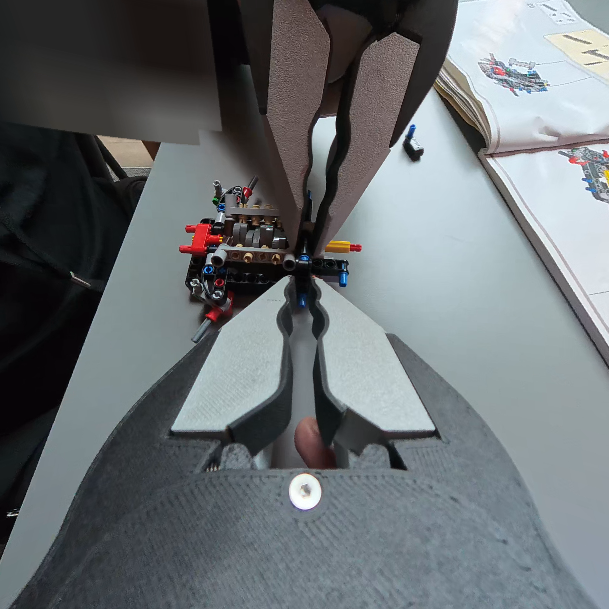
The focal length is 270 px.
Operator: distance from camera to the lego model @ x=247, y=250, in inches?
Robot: about 6.0 inches
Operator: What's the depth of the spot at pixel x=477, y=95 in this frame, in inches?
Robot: about 8.9 inches
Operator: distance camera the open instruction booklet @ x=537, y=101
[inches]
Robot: about 9.2 inches
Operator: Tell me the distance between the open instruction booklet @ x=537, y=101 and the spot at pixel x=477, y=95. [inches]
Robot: about 2.2 inches
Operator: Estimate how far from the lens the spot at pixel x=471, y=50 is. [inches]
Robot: about 11.2 inches
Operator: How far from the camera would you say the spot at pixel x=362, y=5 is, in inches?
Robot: about 4.6 inches
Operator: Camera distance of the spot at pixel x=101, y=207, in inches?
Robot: about 10.9 inches
